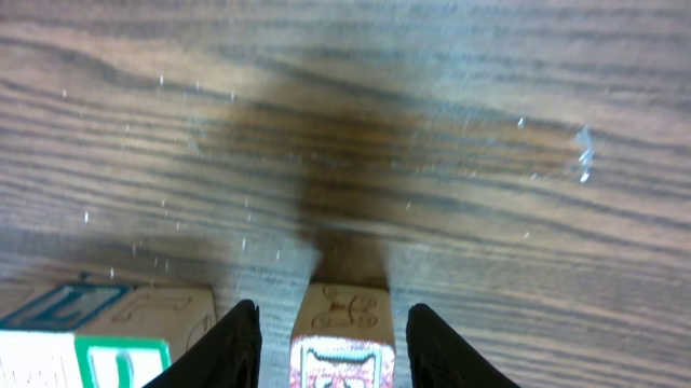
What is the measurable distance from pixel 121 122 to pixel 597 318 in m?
0.179

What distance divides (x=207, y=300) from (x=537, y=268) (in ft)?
0.384

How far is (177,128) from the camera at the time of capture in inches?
4.62

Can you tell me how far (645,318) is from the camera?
0.396 feet

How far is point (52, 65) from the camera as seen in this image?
0.116 meters

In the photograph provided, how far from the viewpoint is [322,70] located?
0.362 ft

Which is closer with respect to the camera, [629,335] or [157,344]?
[157,344]

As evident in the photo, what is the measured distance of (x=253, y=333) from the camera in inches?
3.47

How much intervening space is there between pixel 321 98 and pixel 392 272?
0.210 ft

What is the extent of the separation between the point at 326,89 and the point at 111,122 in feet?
0.244

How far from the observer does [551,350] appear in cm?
12.6

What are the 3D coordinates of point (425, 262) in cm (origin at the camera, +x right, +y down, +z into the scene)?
(2.9, 2.4, 12.2)

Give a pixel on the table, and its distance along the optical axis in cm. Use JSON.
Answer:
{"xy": [433, 128], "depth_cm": 11.2}

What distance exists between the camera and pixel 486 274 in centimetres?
12.1

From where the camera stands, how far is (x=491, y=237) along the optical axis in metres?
0.118

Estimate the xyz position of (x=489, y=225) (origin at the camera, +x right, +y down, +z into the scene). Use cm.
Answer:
(4.9, 1.1, 11.7)

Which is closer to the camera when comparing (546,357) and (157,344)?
(157,344)
